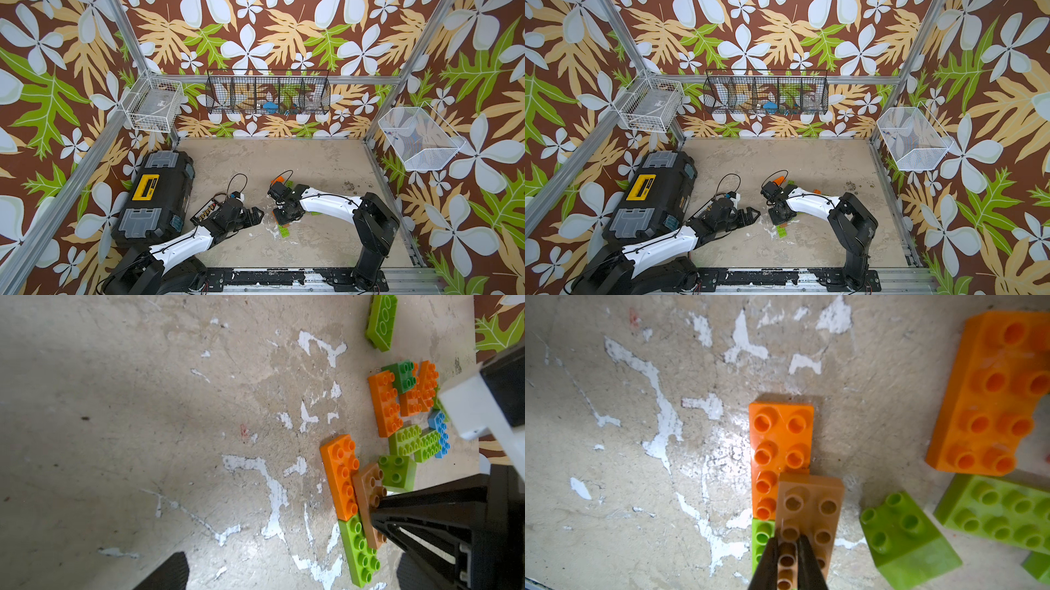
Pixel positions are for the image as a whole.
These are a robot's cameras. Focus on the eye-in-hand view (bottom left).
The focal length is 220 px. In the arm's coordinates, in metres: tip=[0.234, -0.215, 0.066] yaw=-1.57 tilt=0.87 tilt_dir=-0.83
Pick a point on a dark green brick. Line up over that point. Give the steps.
Dark green brick: pixel (403, 375)
Going straight down, the gripper lands at: (236, 532)
Gap right in the picture ≈ 0.185 m
Gap up in the picture ≈ 0.127 m
Picture right, in the arm's axes = (cos(yaw), sin(yaw)) = (cos(-1.57), sin(-1.57)) = (0.001, -1.000)
Picture up, in the arm's axes = (-sin(yaw), cos(yaw)) = (1.000, 0.001)
Move = gap right * picture right + gap up * picture up = 0.185 * (0.001, -1.000) + 0.127 * (1.000, 0.001) = (0.127, -0.185) m
Goal = tip + move = (0.234, -0.215) + (0.127, -0.185) = (0.361, -0.400) m
Distance to move = sqrt(0.127^2 + (-0.185)^2) = 0.224 m
Lined up already (within 0.02 m)? 0.224 >= 0.02, so no
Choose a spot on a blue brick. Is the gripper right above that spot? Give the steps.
Blue brick: pixel (444, 441)
Going straight down, the gripper lands at: (236, 532)
Gap right in the picture ≈ 0.341 m
Gap up in the picture ≈ 0.063 m
Picture right, in the arm's axes = (cos(yaw), sin(yaw)) = (cos(-1.57), sin(-1.57)) = (0.001, -1.000)
Picture up, in the arm's axes = (-sin(yaw), cos(yaw)) = (1.000, 0.001)
Move = gap right * picture right + gap up * picture up = 0.341 * (0.001, -1.000) + 0.063 * (1.000, 0.001) = (0.063, -0.341) m
Goal = tip + move = (0.234, -0.215) + (0.063, -0.341) = (0.297, -0.556) m
Distance to move = sqrt(0.063^2 + (-0.341)^2) = 0.347 m
Lined up (within 0.02 m)? 0.347 >= 0.02, so no
